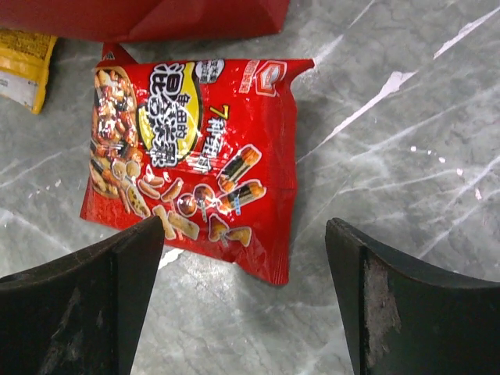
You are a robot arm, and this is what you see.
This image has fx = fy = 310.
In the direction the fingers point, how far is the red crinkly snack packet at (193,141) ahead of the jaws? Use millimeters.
30 millimeters
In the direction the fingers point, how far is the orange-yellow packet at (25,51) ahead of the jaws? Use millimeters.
148 millimeters
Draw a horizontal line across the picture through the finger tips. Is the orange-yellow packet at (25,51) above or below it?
Above
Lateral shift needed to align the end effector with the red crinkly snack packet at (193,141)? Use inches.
Left: 1.1 inches
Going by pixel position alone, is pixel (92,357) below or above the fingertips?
Below
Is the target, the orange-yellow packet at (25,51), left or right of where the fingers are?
Left
